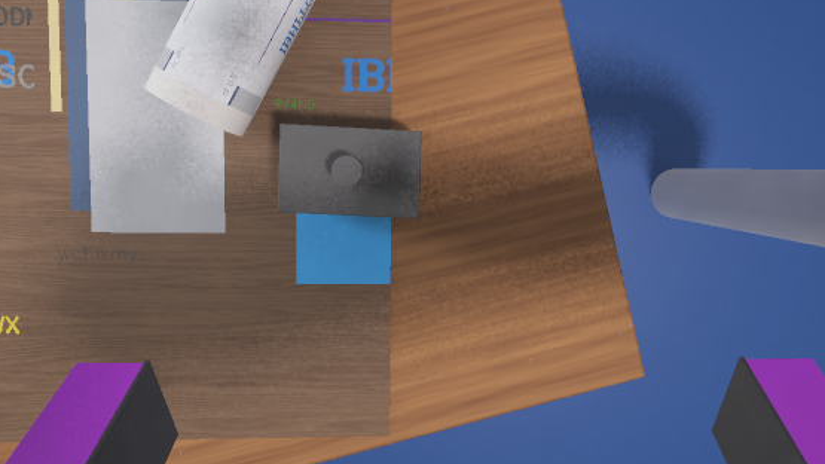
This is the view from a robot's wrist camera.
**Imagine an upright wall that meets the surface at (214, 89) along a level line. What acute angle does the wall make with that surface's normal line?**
27 degrees

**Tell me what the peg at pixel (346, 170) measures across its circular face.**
0.017 metres

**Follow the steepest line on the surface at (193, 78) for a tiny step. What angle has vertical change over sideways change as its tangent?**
3 degrees

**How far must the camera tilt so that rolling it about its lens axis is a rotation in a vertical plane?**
84 degrees

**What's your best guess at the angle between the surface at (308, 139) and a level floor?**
0 degrees

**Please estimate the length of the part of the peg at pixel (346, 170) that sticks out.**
0.020 metres

